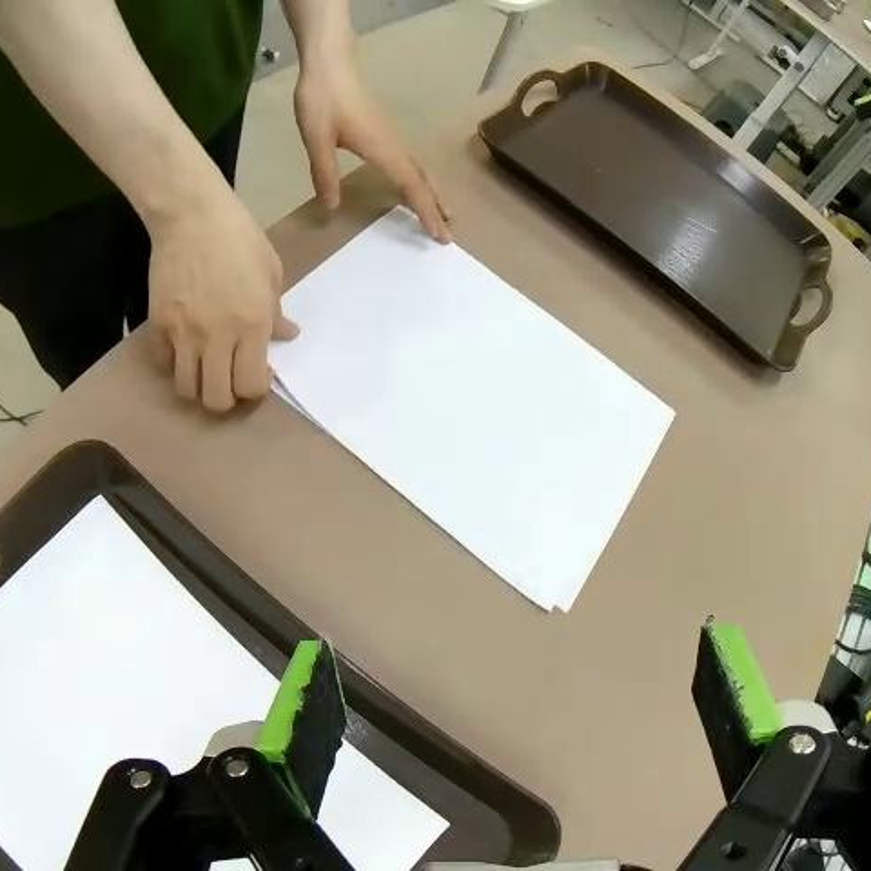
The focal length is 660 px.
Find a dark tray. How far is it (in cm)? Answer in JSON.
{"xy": [498, 824], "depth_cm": 36.1}
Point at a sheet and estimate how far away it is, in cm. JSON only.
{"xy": [503, 425], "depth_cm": 48.7}
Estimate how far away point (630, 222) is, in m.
0.63
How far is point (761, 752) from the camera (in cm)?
10.1
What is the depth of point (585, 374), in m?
0.53
